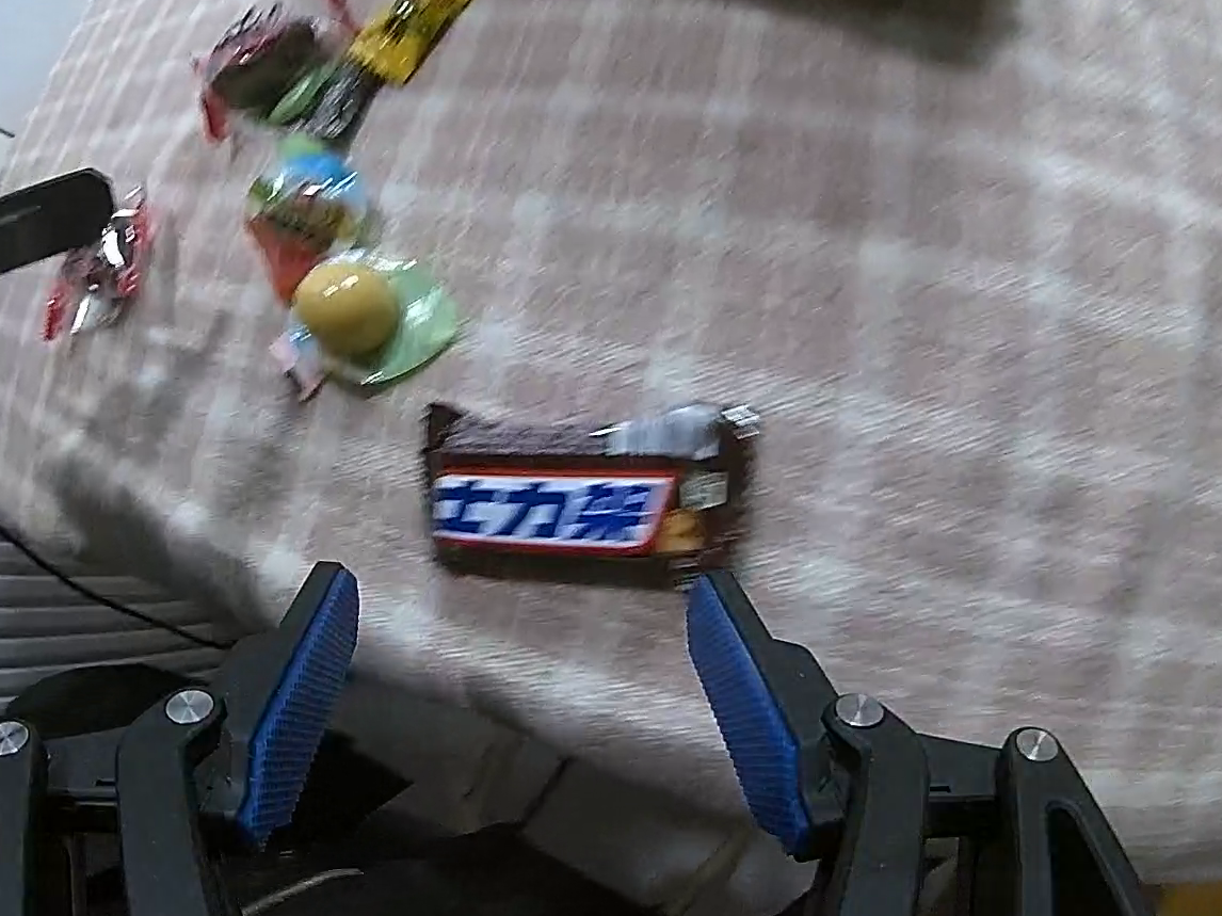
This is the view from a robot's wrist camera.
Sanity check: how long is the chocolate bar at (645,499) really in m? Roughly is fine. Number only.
0.07
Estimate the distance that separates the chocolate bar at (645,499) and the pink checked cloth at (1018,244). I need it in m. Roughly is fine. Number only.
0.11
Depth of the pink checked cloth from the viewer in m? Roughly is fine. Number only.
0.12
